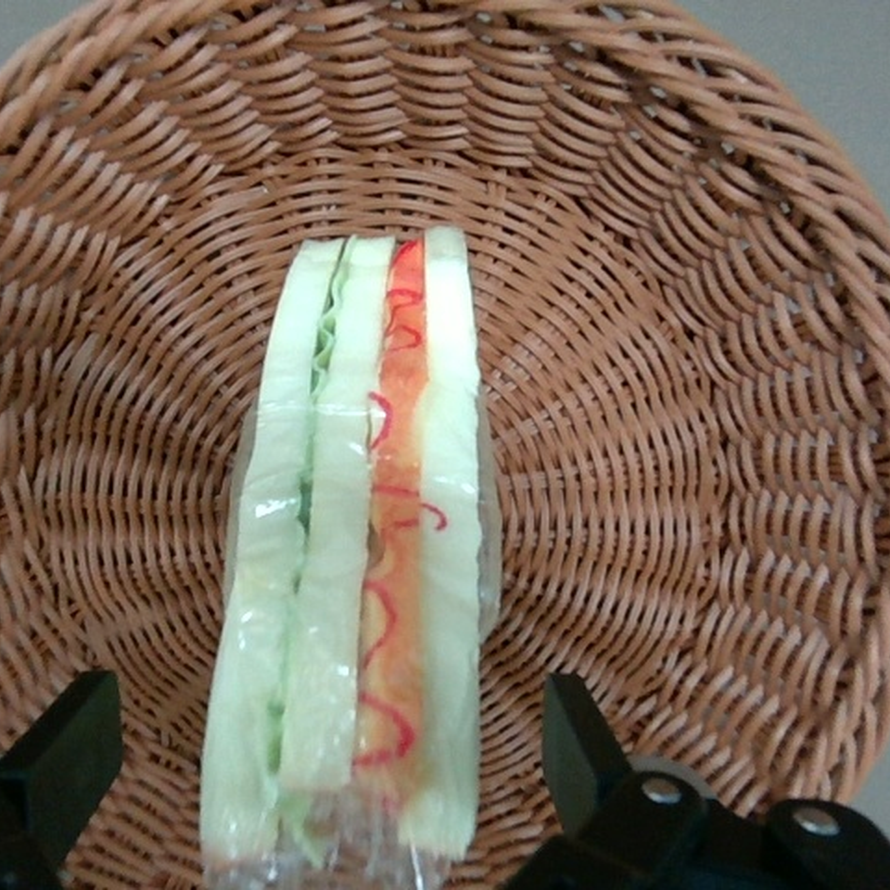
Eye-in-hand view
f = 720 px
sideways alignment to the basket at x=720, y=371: 112 millimeters right
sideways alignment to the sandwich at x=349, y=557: 4 millimeters right
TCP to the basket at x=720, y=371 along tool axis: 64 millimeters
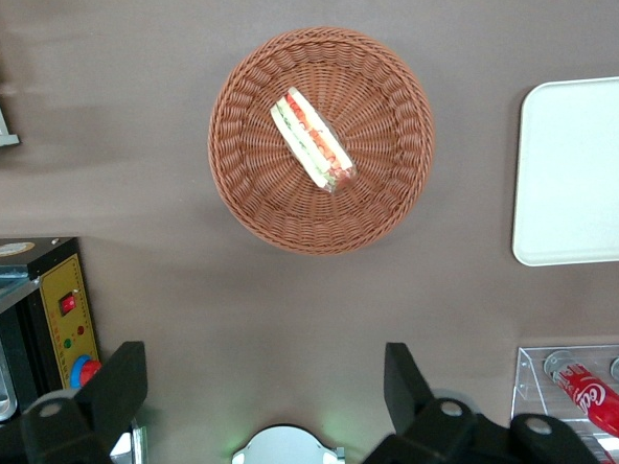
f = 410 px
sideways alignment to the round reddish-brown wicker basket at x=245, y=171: 62 millimeters left
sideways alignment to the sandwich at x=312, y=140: 30 millimeters right
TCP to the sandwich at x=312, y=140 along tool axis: 342 millimeters
